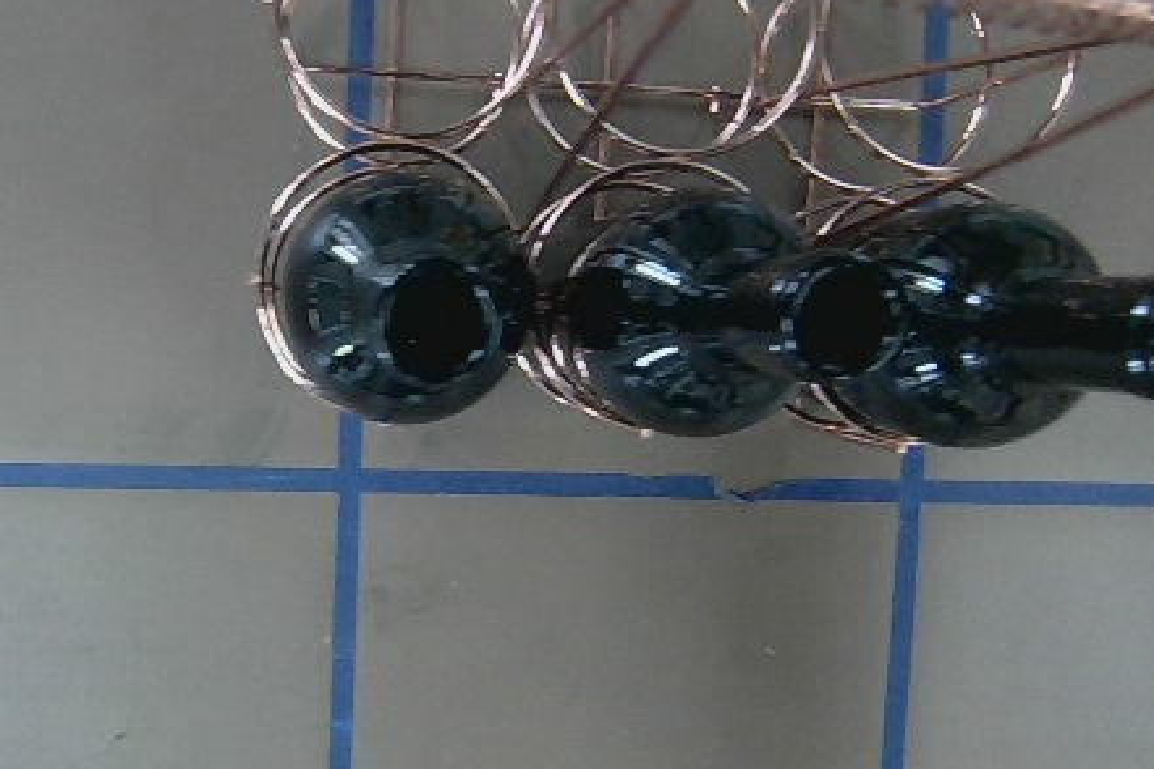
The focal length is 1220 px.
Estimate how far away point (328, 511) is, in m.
0.506
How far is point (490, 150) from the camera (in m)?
0.495
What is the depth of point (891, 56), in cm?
50.0
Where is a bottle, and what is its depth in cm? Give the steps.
Position in the image: (1021, 325)
Opposite edges: (1032, 213), (1032, 430)
Size in pixels = 430 - 213 = 217 px
Actual size ≈ 6.0 cm
Depth = focal length · actual size / size in pixels = 1220 · 6.0 / 217 = 33.7 cm
